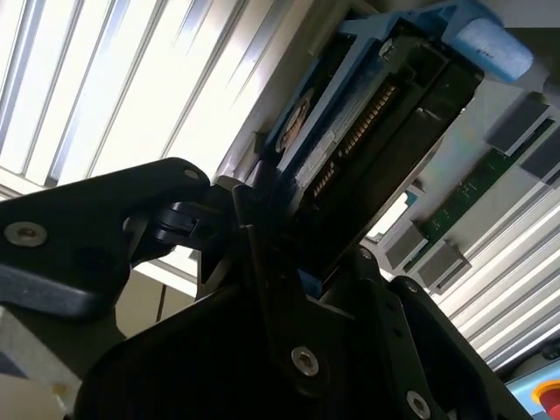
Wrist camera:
What distance separates point [528, 401] from the camera? (Unit: inches) Answer: 13.4
Point [103, 210] — depth? (Unit: inches) Answer: 3.2
What's the depth of point [427, 205] in this frame? (Unit: inches) Answer: 10.0
